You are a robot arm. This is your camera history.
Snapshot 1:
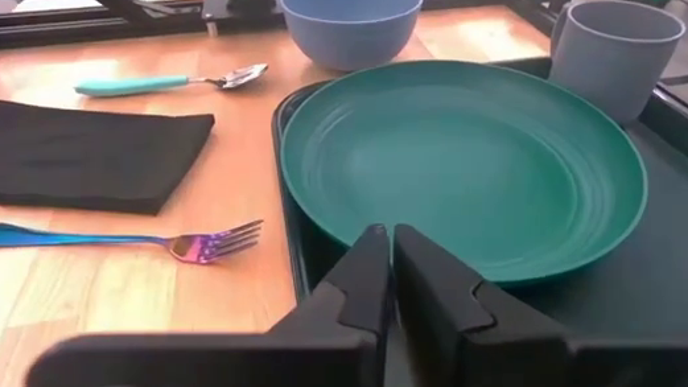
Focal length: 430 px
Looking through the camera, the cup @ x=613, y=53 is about 321 mm away.
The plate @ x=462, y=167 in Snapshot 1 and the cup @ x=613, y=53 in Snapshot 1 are 144 mm apart.
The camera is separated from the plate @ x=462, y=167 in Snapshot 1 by 340 mm.
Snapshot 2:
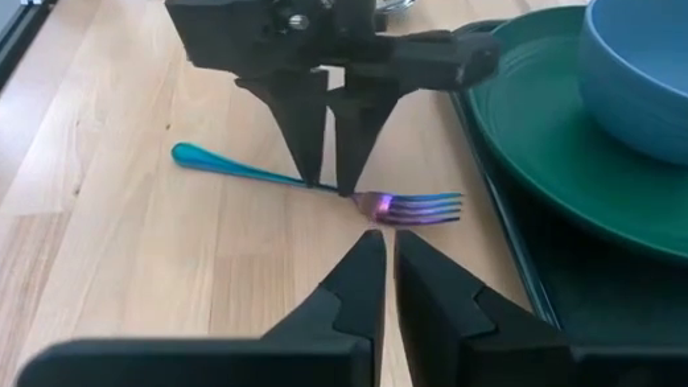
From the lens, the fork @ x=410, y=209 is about 270 mm away.
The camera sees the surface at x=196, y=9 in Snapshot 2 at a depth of 191 mm.
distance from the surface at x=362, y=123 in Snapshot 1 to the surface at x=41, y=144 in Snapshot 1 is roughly 272 mm
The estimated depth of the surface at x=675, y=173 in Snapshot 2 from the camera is 280 mm.
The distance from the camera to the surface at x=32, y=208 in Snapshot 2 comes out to 278 mm.
